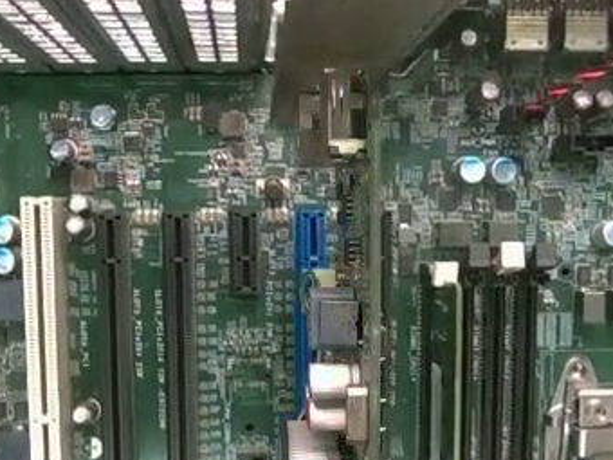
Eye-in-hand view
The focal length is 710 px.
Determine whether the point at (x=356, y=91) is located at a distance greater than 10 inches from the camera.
No.
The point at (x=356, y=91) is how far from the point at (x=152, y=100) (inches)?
Roughly 4.5 inches.
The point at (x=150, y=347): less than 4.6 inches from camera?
No.
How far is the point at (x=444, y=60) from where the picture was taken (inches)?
Roughly 8.9 inches.
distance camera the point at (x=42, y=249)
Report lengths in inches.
Roughly 8.1 inches.
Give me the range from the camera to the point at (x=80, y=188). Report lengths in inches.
Roughly 8.5 inches.
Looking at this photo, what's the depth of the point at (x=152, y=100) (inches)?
Roughly 8.7 inches.
